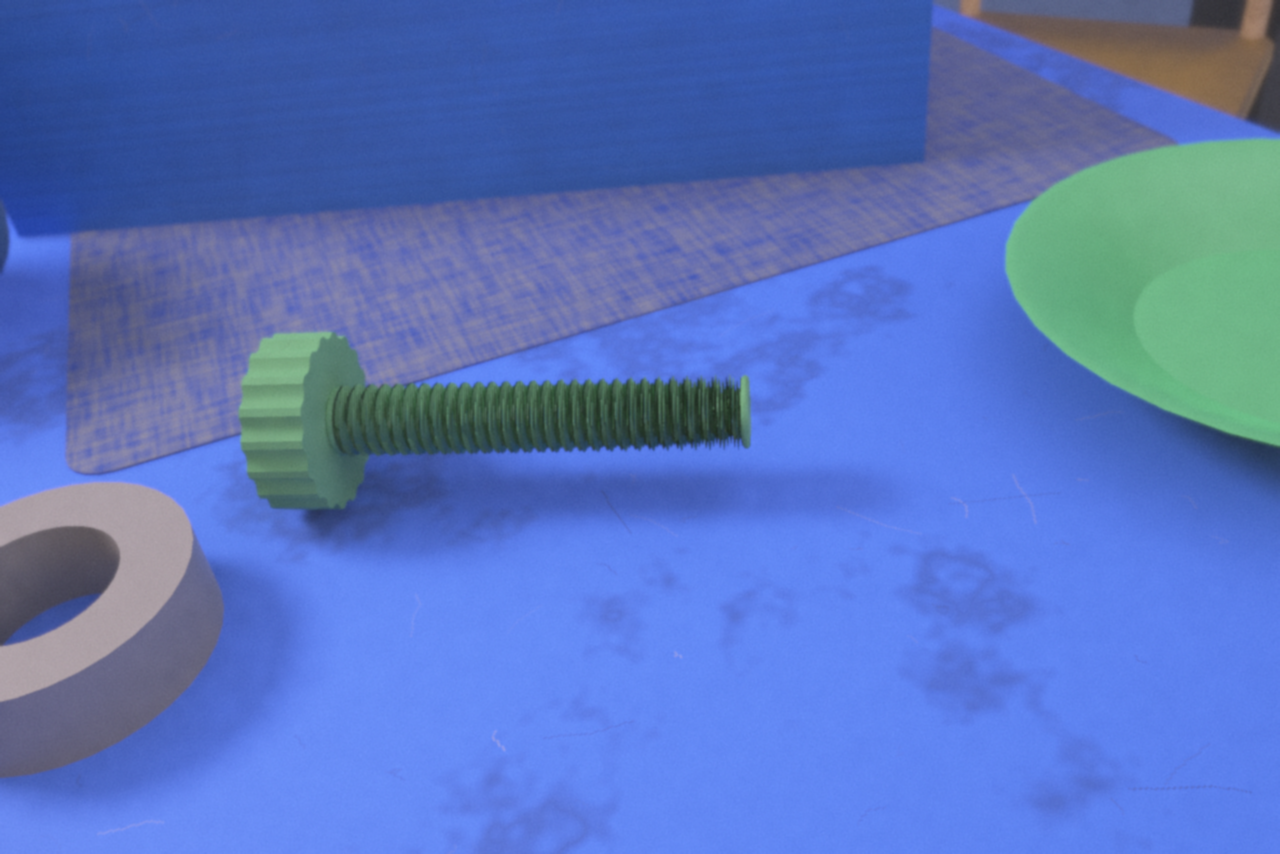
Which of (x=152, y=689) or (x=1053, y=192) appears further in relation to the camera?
(x=1053, y=192)

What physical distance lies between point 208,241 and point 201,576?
179mm

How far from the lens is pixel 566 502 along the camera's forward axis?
0.815ft

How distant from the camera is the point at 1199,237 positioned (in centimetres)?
29.7

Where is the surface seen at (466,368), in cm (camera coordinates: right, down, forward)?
(-4.5, -1.5, 29.4)

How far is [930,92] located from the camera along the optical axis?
1.331 ft

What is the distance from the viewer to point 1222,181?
0.303 meters

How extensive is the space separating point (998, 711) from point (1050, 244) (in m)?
0.135

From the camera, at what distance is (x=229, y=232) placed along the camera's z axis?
0.371 m

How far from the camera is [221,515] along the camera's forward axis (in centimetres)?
25.6

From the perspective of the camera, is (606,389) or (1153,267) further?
(1153,267)

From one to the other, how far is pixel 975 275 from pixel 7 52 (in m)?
0.293

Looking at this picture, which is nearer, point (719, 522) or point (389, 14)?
point (719, 522)

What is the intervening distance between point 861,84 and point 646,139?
2.66 inches

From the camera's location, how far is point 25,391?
307 millimetres

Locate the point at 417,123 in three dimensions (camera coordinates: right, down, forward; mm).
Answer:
(-69, -95, 357)

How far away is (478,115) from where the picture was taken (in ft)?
1.165
